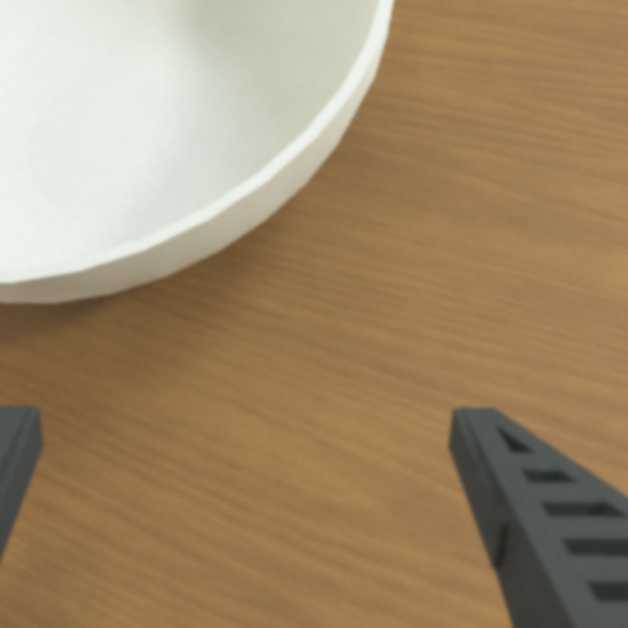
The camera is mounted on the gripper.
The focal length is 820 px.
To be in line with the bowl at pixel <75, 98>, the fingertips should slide 6 cm to the left.
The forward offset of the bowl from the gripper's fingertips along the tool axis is 17 cm.
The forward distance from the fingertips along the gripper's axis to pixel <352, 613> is 3 cm.
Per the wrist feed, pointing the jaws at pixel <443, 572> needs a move down.
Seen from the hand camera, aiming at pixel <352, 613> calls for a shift down.
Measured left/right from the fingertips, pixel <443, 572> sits 4 cm to the right.
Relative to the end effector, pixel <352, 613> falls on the right.
